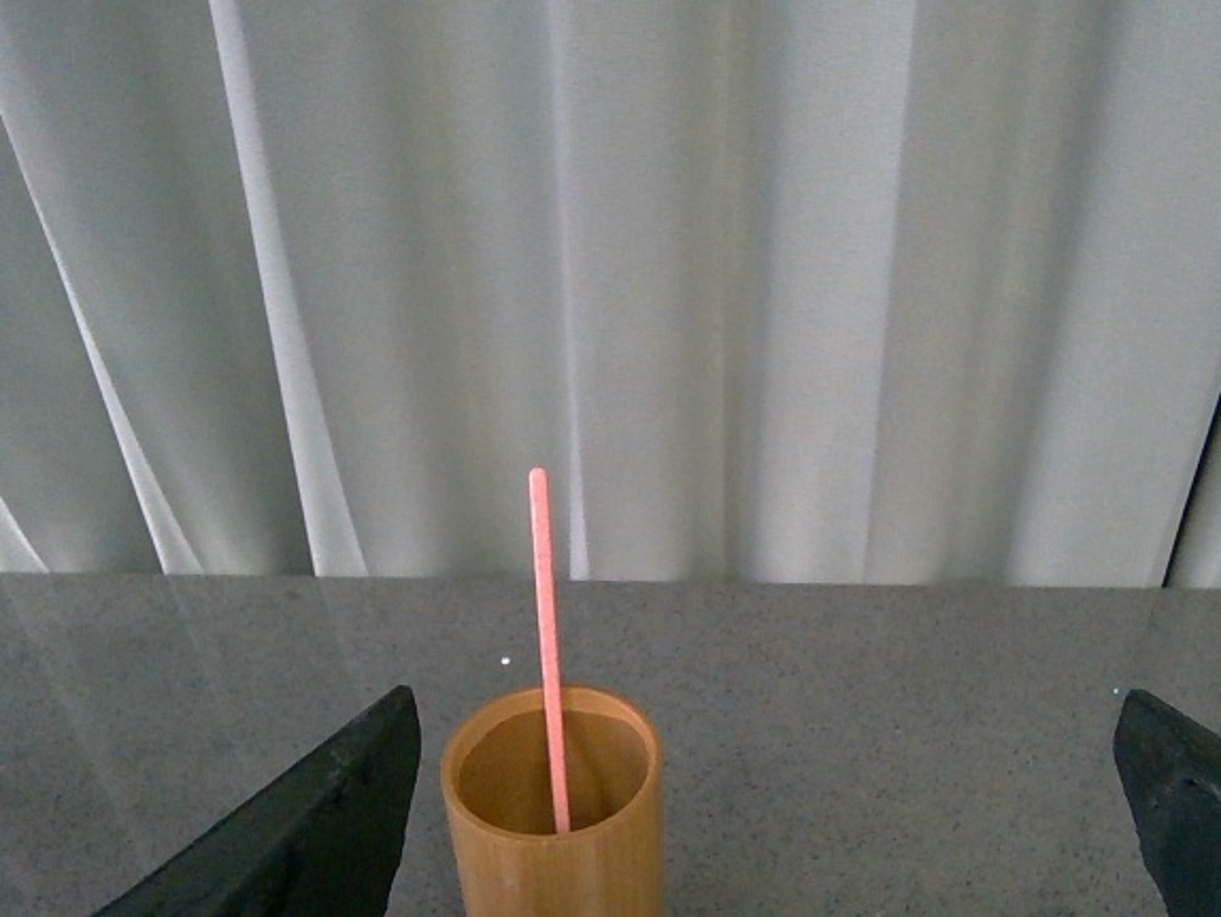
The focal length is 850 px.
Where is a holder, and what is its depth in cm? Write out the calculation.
Pixel: (549, 894)
Endpoints: (455, 855), (659, 852)
Span in the image = √((659 − 455)² + (855 − 852)²) = 204 px
Physical span ≈ 7.4 cm
Depth = focal length × physical span / span in the image = 850 × 7.4 / 204 = 30.8 cm
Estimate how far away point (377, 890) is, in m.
0.09
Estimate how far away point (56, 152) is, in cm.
48.5
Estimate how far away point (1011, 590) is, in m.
0.64
